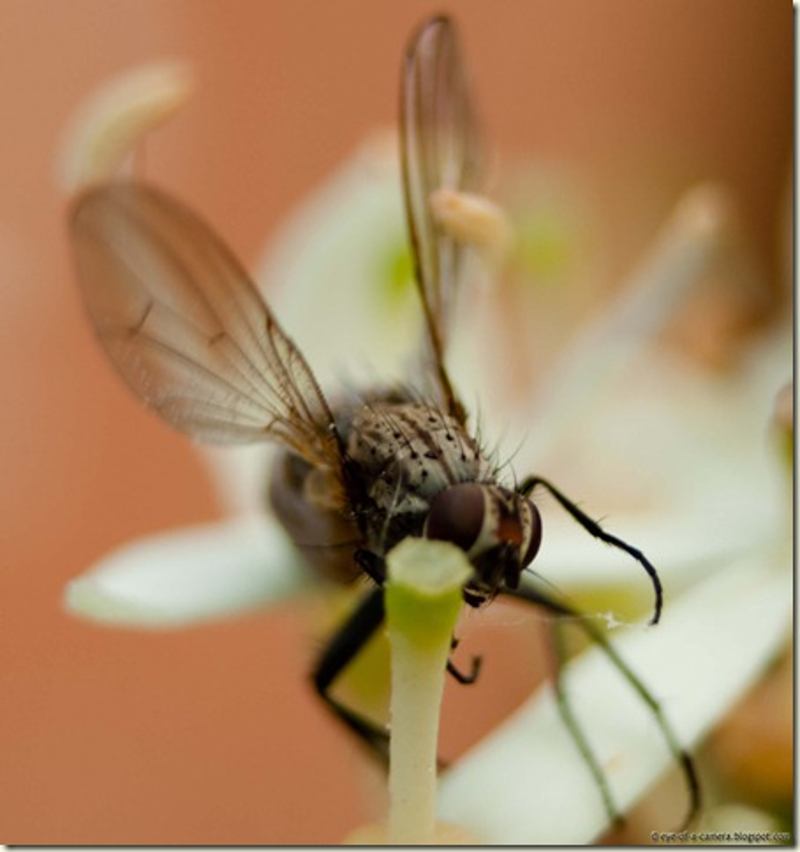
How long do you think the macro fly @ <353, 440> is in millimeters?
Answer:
13 mm.
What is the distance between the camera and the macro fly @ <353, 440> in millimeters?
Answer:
50 mm.
